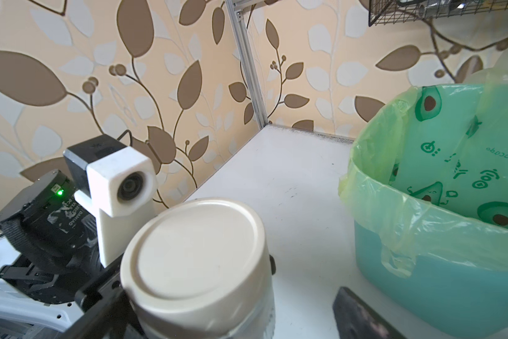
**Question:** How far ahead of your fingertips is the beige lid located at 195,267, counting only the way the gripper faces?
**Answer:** 0.5 inches

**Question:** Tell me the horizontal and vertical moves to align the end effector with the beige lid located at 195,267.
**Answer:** 0.7 inches left, 0.2 inches up

